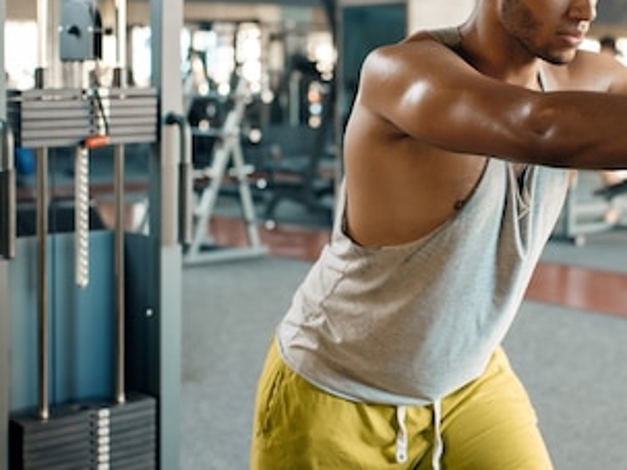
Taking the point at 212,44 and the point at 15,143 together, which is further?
the point at 212,44

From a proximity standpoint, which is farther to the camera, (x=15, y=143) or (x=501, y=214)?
(x=15, y=143)

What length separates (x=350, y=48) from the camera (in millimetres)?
9908

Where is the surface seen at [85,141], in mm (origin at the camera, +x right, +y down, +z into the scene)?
(-410, -169, 2310)

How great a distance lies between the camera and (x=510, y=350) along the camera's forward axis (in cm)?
507

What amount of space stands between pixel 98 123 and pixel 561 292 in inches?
174

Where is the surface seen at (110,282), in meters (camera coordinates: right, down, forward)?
(-0.39, 0.09, 2.50)

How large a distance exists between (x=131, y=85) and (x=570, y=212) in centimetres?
612

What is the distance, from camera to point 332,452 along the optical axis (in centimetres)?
175

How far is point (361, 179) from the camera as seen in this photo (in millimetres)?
1687

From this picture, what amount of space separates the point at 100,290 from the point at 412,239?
3.23 feet

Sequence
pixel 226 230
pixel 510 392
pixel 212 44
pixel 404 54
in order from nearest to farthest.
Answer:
pixel 404 54, pixel 510 392, pixel 226 230, pixel 212 44

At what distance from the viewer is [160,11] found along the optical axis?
239 cm

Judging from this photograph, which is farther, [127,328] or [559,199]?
[127,328]

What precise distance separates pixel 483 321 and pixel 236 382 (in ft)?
9.75

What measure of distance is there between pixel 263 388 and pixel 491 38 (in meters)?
0.61

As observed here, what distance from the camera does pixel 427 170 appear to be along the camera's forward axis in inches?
63.9

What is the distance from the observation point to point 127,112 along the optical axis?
93.2 inches

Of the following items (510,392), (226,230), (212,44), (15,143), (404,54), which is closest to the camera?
(404,54)

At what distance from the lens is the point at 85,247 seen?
2394 millimetres

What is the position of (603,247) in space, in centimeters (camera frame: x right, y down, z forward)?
(189, 8, 807)

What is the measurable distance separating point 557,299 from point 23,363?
13.8ft

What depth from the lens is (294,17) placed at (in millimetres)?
17076
